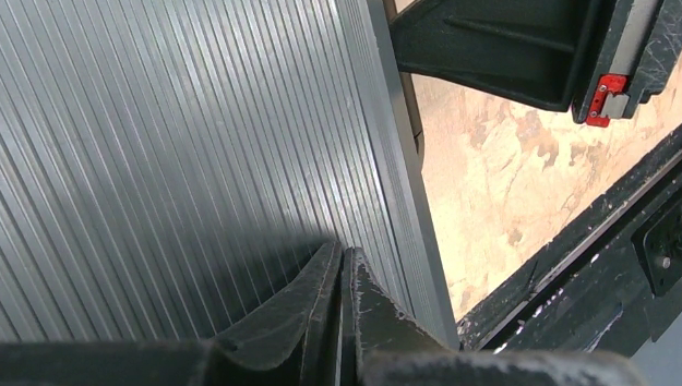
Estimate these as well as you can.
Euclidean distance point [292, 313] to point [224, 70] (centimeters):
7.4
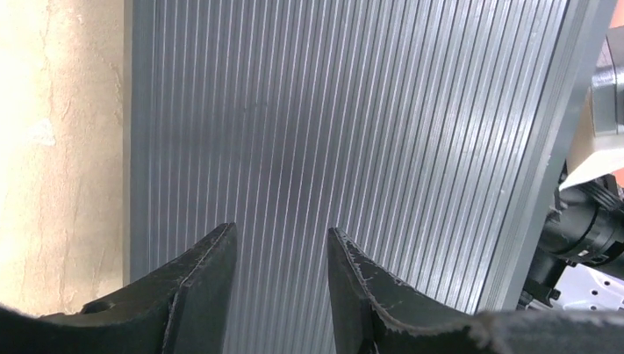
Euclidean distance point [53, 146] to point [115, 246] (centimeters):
8.9
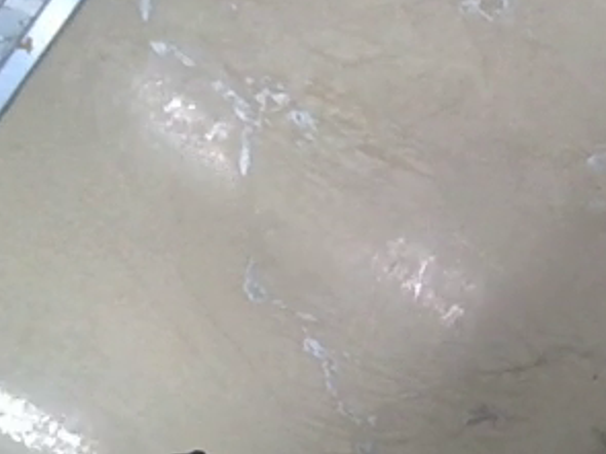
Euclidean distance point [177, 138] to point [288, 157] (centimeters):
4.2
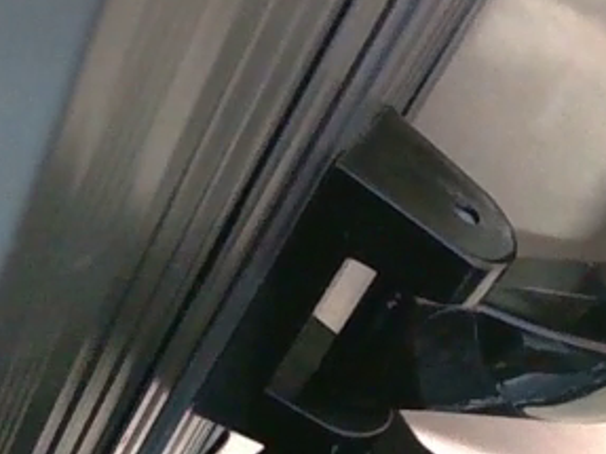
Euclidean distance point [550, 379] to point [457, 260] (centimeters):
3.3
